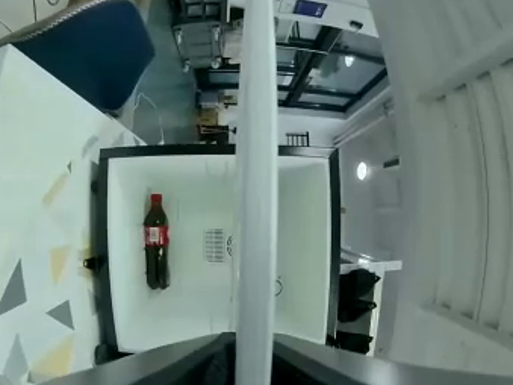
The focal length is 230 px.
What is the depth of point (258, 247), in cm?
8.0
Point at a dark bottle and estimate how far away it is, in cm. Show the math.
Pixel: (156, 222)
Edge pixels: (156, 194), (156, 288)
Apparent span = 288 − 194 = 94 px
True span ≈ 23.3 cm
Distance = focal length × true span ÷ apparent span = 230 × 23.3 ÷ 94 = 57.0 cm
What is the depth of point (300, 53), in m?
3.689
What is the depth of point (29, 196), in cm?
23.8
